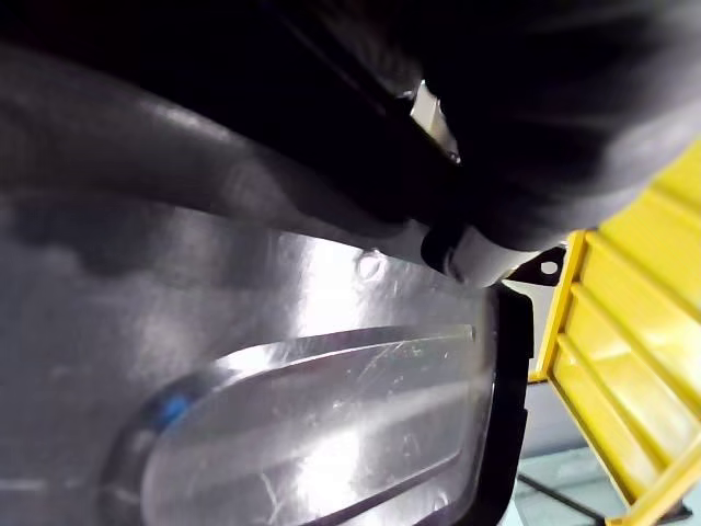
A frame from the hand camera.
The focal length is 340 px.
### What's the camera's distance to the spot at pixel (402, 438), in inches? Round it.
It's 5 inches away.

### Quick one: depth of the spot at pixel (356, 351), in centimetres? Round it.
Roughly 12 centimetres from the viewpoint.

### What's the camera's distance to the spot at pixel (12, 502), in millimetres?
67 millimetres from the camera.

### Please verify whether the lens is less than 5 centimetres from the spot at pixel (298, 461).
no

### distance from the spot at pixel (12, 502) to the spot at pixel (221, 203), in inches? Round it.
3 inches

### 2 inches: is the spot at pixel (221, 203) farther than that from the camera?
yes

